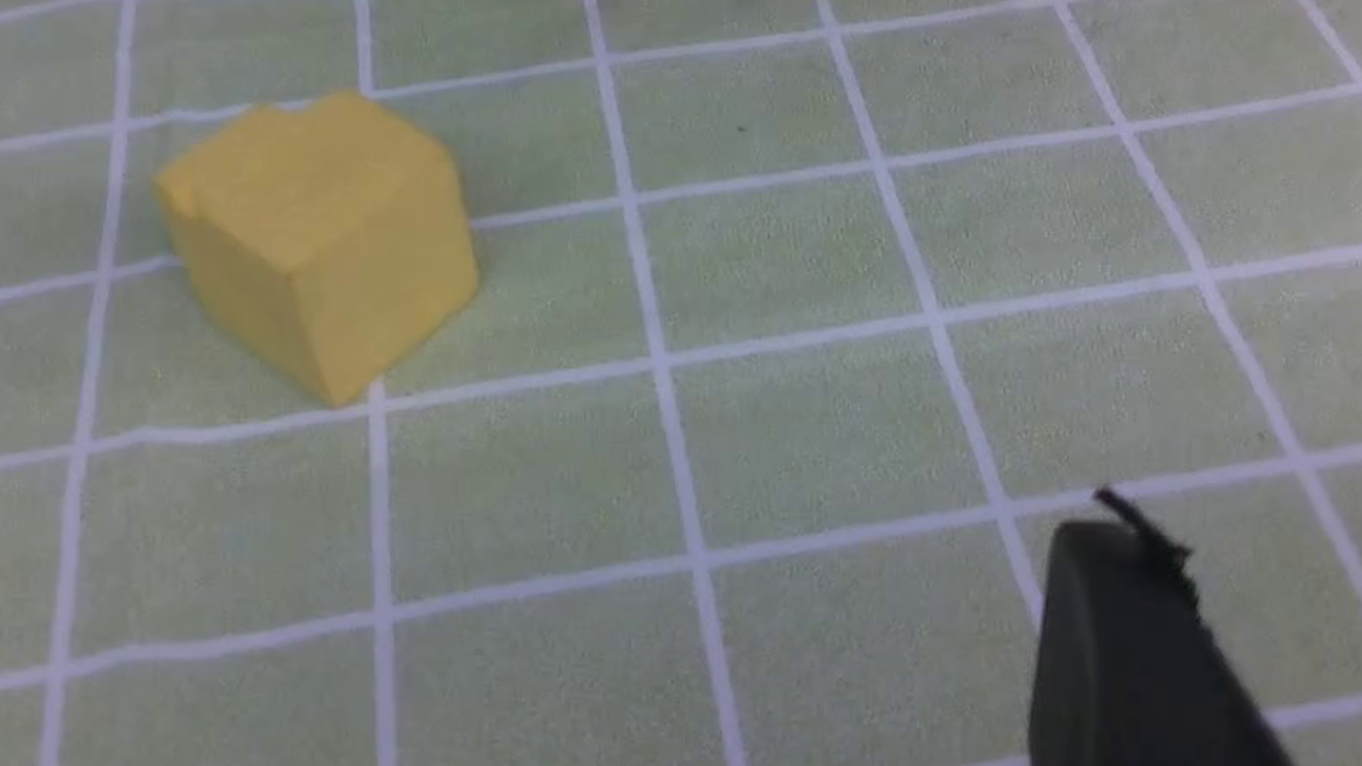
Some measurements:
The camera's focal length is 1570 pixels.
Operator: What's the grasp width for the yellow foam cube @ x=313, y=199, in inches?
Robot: ~1.9 in
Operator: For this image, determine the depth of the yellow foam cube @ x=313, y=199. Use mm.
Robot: ~247 mm
